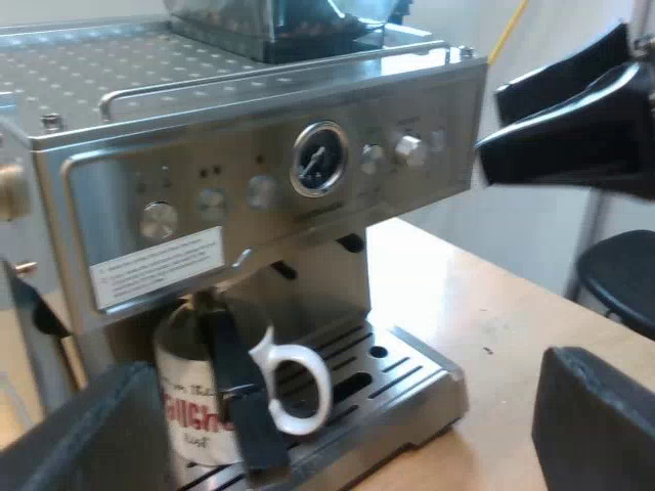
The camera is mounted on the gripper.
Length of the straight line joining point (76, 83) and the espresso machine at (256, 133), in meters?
0.104 m.

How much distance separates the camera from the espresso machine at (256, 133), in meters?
0.325 m.

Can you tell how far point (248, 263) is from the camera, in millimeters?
356 mm.

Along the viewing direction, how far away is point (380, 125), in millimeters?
388 mm.

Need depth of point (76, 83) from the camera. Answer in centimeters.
33.9 cm.

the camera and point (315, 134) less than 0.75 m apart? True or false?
True.

